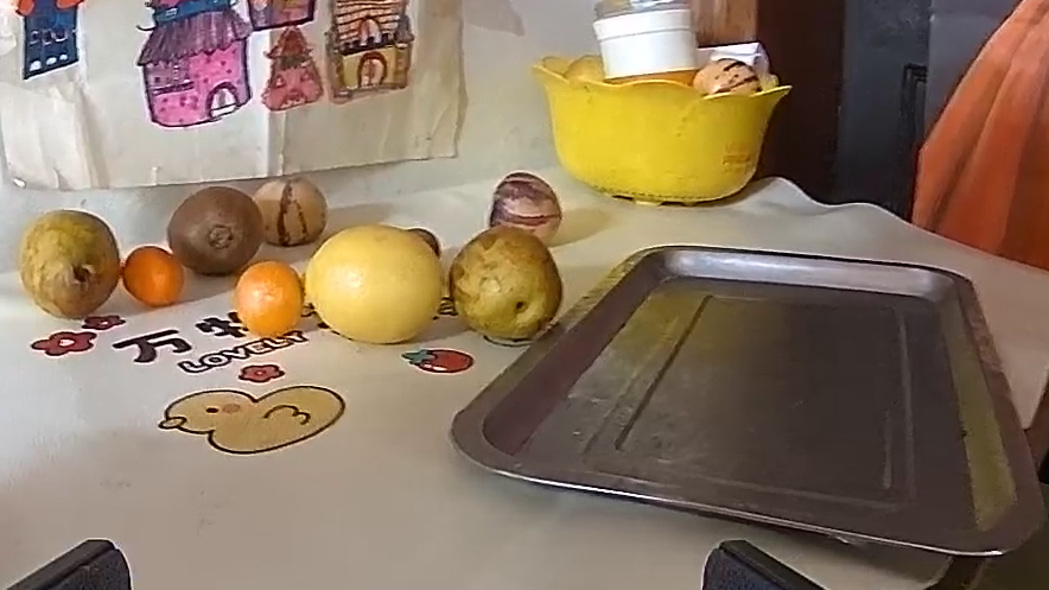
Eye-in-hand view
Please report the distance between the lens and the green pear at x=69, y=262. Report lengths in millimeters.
396 millimeters or so.
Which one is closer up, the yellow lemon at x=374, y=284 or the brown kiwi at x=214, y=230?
The yellow lemon is nearer the lens.
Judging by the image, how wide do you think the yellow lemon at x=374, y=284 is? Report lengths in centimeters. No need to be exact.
That'd be about 6 centimeters.
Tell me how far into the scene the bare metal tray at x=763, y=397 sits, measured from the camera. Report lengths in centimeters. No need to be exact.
35 centimeters.
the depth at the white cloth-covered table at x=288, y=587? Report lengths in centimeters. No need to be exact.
24 centimeters or so.
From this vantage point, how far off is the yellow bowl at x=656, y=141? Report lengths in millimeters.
Maybe 623 millimeters.
